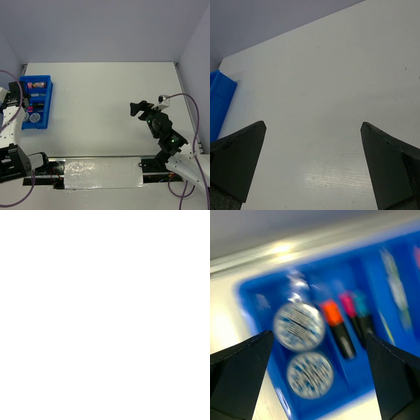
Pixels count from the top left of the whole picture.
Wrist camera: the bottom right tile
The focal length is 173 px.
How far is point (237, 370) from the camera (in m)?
0.093
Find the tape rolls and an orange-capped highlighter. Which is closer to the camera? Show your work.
Tape rolls: at (299, 326), depth ≈ 21.9 cm
Orange-capped highlighter: at (336, 326), depth ≈ 28.1 cm
Comparison: 21.9 < 28.1
Closer: tape rolls
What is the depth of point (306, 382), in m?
0.224
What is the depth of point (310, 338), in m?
0.222
